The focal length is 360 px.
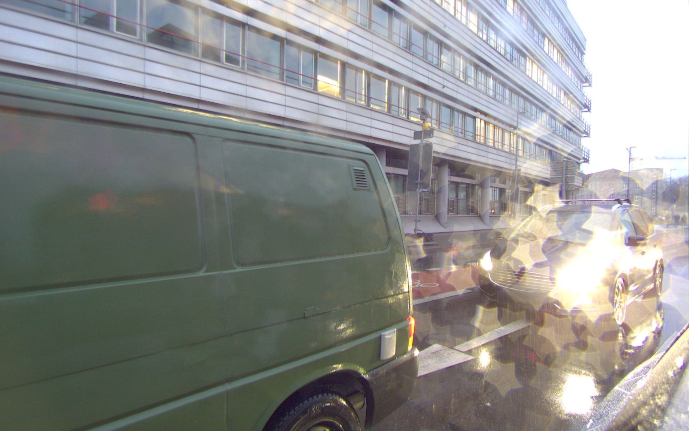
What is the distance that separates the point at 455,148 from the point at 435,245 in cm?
786

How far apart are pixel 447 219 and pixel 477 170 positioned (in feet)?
21.5

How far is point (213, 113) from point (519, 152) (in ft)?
102

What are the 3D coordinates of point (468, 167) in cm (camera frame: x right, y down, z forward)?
(890, -290, 2476)

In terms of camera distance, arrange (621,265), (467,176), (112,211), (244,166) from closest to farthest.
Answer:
1. (112,211)
2. (244,166)
3. (621,265)
4. (467,176)

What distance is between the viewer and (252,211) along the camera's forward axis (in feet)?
4.33

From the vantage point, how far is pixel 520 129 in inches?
1095

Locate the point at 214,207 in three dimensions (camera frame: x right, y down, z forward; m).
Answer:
(-0.44, -0.01, 1.25)

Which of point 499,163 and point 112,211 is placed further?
point 499,163

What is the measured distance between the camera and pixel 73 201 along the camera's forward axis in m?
1.01

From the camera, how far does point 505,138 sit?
26.2m

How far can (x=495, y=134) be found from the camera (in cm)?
2514

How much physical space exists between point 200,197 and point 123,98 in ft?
1.43

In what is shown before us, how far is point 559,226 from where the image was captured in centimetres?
682

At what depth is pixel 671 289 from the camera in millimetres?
7200

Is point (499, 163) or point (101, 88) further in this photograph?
point (499, 163)

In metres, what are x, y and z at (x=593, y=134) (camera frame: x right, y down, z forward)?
(33.38, -9.70, 46.95)

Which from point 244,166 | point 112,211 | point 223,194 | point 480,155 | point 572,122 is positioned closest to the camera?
point 112,211

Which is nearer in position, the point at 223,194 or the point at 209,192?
the point at 223,194

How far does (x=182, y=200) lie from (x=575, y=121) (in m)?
47.8

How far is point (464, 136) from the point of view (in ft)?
70.5

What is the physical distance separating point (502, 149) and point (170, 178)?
89.7 ft

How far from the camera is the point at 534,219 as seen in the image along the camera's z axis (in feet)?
21.4
